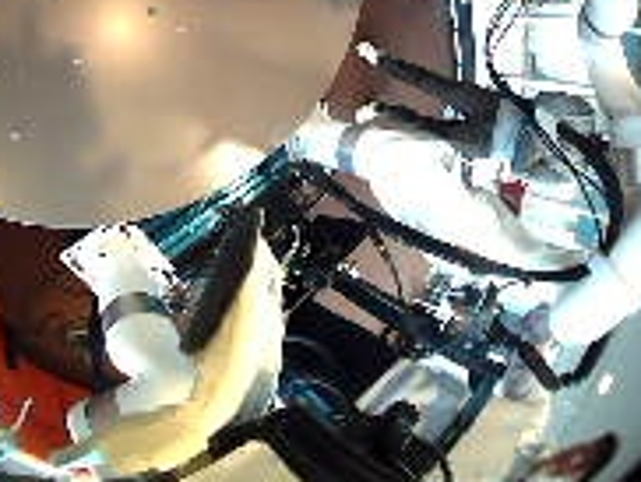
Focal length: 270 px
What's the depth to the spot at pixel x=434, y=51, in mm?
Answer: ~2120 millimetres
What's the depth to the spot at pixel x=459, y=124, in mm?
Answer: ~1240 millimetres
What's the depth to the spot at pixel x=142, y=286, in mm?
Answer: ~348 millimetres
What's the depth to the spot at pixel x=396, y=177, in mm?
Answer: ~375 millimetres
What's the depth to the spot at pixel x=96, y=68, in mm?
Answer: ~188 millimetres
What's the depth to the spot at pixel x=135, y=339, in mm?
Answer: ~273 millimetres
